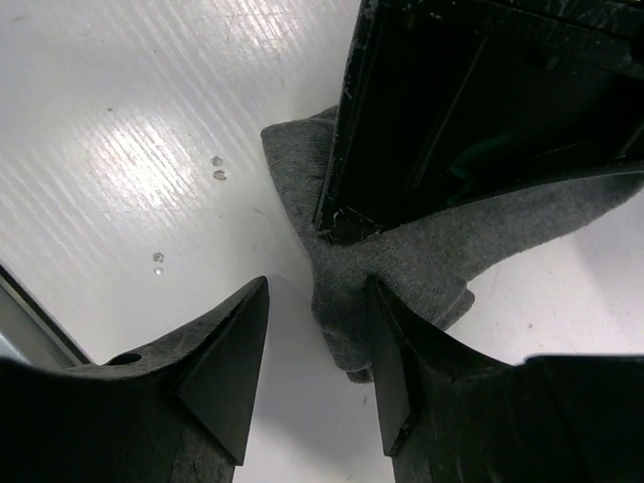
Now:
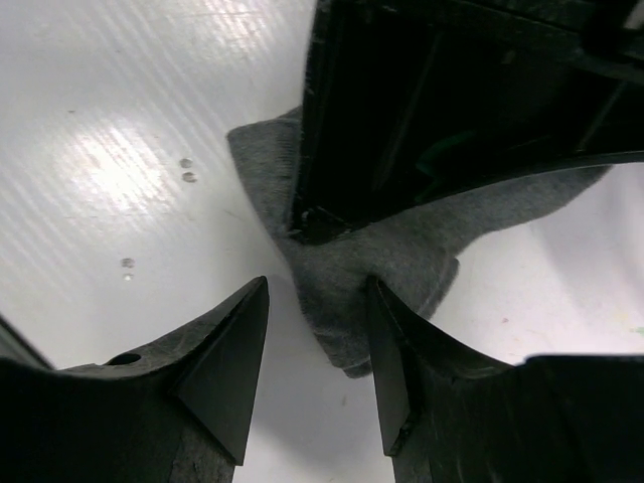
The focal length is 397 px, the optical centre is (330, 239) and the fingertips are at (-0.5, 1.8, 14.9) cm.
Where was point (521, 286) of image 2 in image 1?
[550, 292]
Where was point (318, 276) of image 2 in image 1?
[336, 275]
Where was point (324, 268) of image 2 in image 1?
[345, 267]
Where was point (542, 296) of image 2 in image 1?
[571, 302]
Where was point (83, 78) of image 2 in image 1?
[121, 77]
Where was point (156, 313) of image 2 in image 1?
[184, 307]
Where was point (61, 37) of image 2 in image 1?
[102, 37]
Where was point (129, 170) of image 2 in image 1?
[162, 167]
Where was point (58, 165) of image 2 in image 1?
[95, 161]
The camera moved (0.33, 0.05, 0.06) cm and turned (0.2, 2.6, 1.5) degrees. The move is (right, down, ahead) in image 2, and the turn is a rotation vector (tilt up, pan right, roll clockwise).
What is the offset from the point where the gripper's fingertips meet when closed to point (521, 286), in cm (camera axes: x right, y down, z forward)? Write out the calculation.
In image 1: (550, 292)
Lens distortion: small
Without the rotation = (550, 292) rotated by (-0.2, -2.6, -1.5) degrees = (528, 287)
Shift in x = 528 − 521 = 7 px, too small to triangulate
Estimated depth ≈ 18.0 cm
Right of the camera = (x − centre x) × depth ÷ focal length = (521 − 330) × 18.0 ÷ 397 = 8.7 cm
Down from the camera = (y − centre y) × depth ÷ focal length = (286 − 239) × 18.0 ÷ 397 = 2.1 cm
Offset = (right, down, depth) − fingertips = (8.7, 2.1, 18.0) − (-0.5, 1.8, 14.9) = (9.2, 0.3, 3.1) cm
Between the fingers? no
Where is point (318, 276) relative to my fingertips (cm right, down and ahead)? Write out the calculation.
In image 1: (336, 275)
Lens distortion: small
Without the rotation = (336, 275) rotated by (-0.2, -2.6, -1.5) degrees = (319, 276)
Shift in x = 319 − 318 = 1 px, too small to triangulate
Estimated depth ≈ 15.3 cm
Right of the camera = (x − centre x) × depth ÷ focal length = (318 − 330) × 15.3 ÷ 397 = -0.5 cm
Down from the camera = (y − centre y) × depth ÷ focal length = (276 − 239) × 15.3 ÷ 397 = 1.4 cm
Offset = (right, down, depth) − fingertips = (-0.5, 1.4, 15.3) − (-0.5, 1.8, 14.9) = (0.0, -0.4, 0.4) cm
Between the fingers? maybe
